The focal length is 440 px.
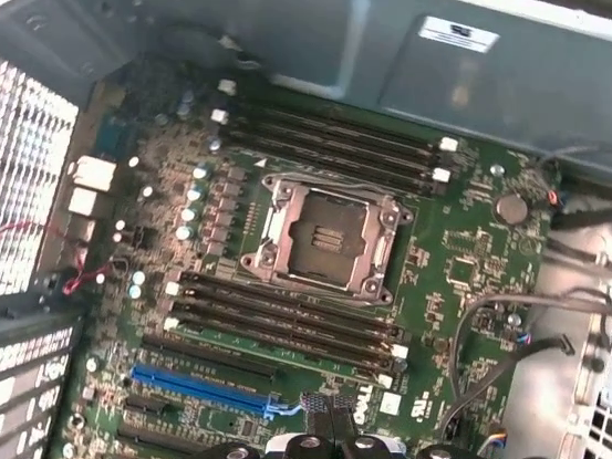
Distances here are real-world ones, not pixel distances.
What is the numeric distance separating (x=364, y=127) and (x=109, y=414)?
0.842 ft

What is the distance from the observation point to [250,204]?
29.4 centimetres

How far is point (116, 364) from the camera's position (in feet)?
0.945

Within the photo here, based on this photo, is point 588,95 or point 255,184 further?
point 255,184

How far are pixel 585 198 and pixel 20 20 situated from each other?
1.153ft

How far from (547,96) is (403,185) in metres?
0.099

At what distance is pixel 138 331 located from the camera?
28.9 centimetres

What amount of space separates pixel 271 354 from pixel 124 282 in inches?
4.33

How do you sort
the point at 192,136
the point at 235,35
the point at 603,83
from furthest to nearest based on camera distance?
the point at 192,136 > the point at 235,35 > the point at 603,83

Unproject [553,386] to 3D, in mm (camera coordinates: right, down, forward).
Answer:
(174, 111, 300)

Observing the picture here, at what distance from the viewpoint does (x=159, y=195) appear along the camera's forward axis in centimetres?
29.5

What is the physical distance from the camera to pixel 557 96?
21.7 cm

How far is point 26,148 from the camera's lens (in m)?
0.224

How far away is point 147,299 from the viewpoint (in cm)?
29.1

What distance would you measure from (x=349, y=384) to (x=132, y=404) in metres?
0.141

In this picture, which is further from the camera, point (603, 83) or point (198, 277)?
point (198, 277)

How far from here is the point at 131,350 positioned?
0.947ft

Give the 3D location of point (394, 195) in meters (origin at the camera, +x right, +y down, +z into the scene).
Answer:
(0.059, -0.023, 0.292)

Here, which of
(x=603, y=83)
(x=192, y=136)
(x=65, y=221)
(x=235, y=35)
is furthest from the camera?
(x=192, y=136)

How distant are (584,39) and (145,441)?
1.044 ft

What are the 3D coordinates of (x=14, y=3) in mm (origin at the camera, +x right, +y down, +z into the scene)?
(-112, -87, 169)

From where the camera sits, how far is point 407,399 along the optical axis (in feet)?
0.935

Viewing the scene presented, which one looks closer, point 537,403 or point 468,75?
point 468,75
